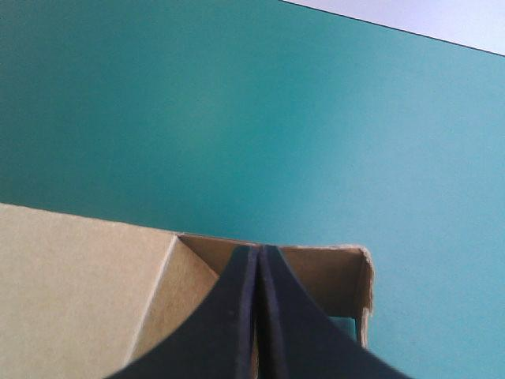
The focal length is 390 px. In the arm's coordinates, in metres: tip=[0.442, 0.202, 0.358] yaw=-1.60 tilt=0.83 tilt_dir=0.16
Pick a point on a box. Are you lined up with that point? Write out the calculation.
Box: pixel (95, 290)
Where the gripper would land if lowered straight down: (308, 332)
Error right in the image ≈ -0.094 m
Error up in the image ≈ 0.007 m
Image right, in the arm's axes = (cos(yaw), sin(yaw)) = (cos(-1.60), sin(-1.60)) = (-0.029, -1.000)
Image up, in the arm's axes = (-sin(yaw), cos(yaw)) = (1.000, -0.029)
Move = error right × image right + error up × image up = -0.094 × (-0.029, -1.000) + 0.007 × (1.000, -0.029) = (0.010, 0.094) m
Target = tip + move = (0.442, 0.202) + (0.010, 0.094) = (0.452, 0.296) m
Distance to move = √(0.010² + 0.094²) = 0.095 m
Lined up (within 0.02 m)? 0.095 ≥ 0.02, so no
